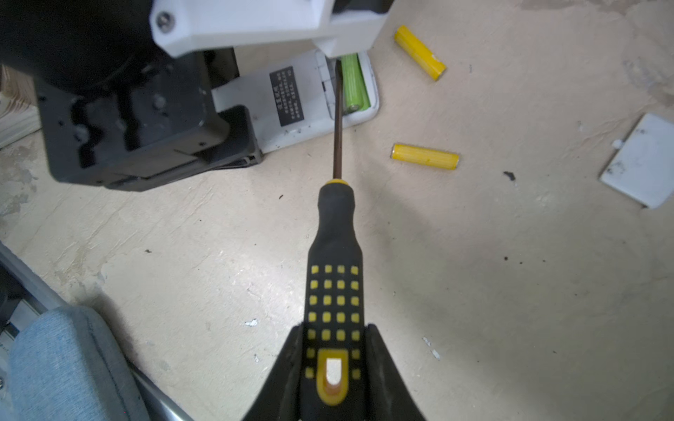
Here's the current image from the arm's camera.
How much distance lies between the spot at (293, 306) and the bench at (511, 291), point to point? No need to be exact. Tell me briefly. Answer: I'd say 15 centimetres.
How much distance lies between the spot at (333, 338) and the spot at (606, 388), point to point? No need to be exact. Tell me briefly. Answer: I'd say 19 centimetres.
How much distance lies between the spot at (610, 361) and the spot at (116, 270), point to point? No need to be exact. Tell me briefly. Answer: I'd say 35 centimetres.
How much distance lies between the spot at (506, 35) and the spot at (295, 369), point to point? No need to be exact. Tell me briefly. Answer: I'd say 22 centimetres.
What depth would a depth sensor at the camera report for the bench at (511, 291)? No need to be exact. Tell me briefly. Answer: The bench at (511, 291) sits about 15 centimetres away.
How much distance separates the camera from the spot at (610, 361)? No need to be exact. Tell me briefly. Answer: Looks like 15 centimetres.
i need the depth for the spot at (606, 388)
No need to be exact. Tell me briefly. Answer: 14 centimetres, roughly.
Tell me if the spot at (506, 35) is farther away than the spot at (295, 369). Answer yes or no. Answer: yes
